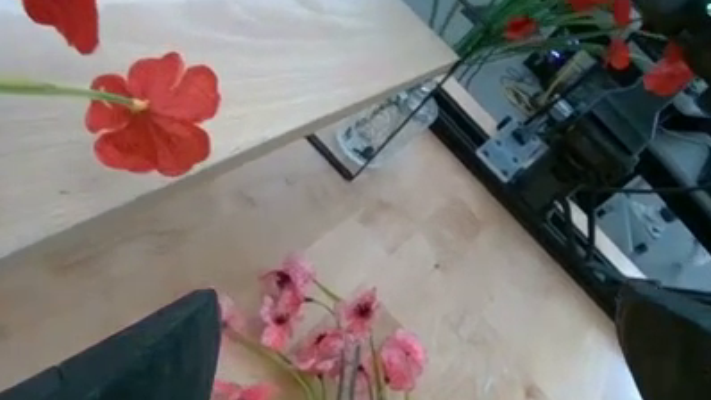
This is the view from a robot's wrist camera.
I want the depth gap: how far behind the surface at (415, 31) is the surface at (611, 284)? [centimetres] Roughly is fine. Write numbers in words.
twenty-three centimetres
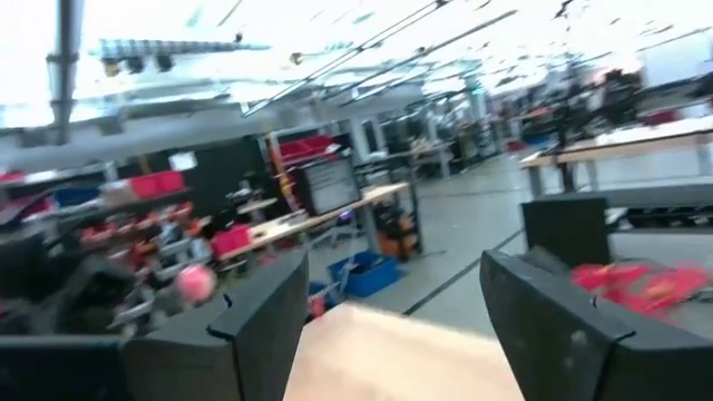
I want the depth gap: how far behind the surface at (481, 299) is the surface at (388, 91)? [centimetres] Roughly is fine. Write numbers in words.
three hundred ten centimetres
